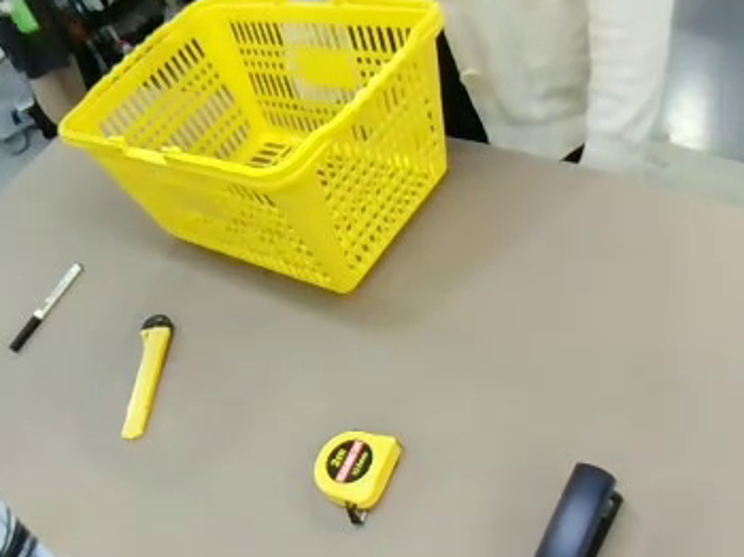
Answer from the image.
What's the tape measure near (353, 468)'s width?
approx. 6.0 cm
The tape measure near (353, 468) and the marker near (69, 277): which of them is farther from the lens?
the marker
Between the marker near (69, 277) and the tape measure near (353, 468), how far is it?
approx. 59.1 cm
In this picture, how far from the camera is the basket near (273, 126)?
approx. 89.0 cm
